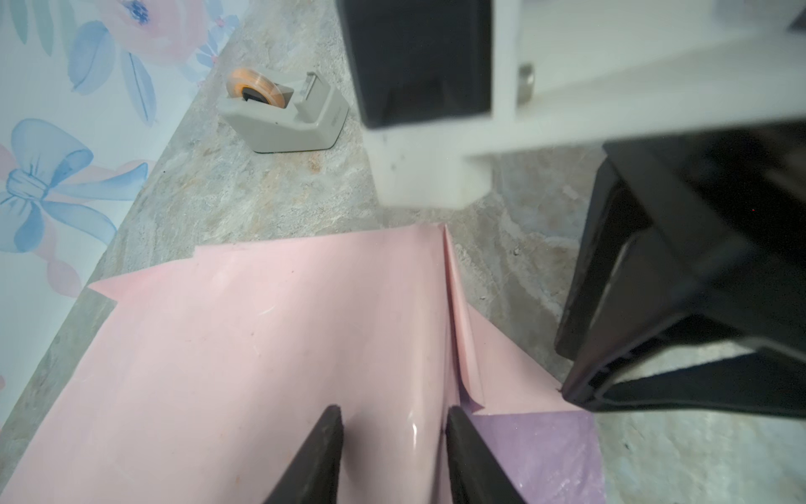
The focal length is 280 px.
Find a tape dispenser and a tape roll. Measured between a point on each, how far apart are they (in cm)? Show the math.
Tape dispenser: pixel (286, 111), depth ≈ 25.1 cm
Tape roll: pixel (244, 79), depth ≈ 24.8 cm
Difference across the image ≈ 4.3 cm
Depth difference = 25.1 − 24.8 = 0.3 cm
Straight-line distance = √(difference across the image² + depth difference²) = √(4.3² + 0.3²) = 4.3 cm
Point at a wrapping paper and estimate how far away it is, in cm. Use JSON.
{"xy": [244, 334], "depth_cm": 12.9}
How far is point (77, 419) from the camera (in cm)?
15.4
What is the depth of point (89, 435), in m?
0.146
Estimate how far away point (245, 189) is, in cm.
29.1
